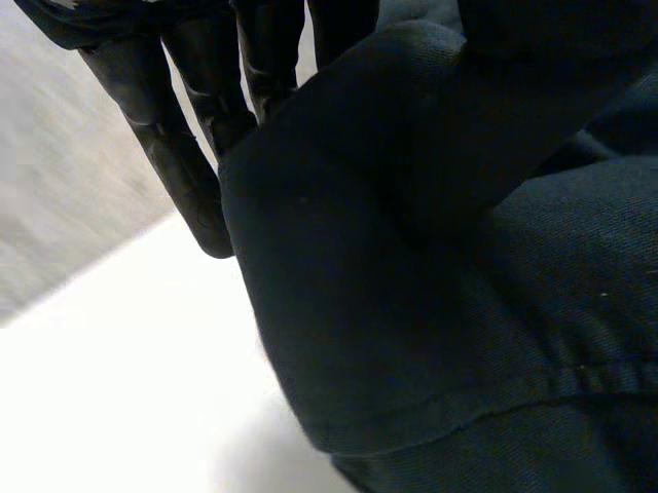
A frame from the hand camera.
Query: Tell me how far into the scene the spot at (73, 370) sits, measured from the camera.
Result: 13.5 inches
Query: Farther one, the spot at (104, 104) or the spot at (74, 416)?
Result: the spot at (104, 104)
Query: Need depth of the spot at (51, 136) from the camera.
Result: 21.3 inches
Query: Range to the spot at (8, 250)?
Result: 20.2 inches
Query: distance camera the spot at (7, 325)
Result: 20.3 inches
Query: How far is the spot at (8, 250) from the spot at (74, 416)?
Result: 13.5 inches
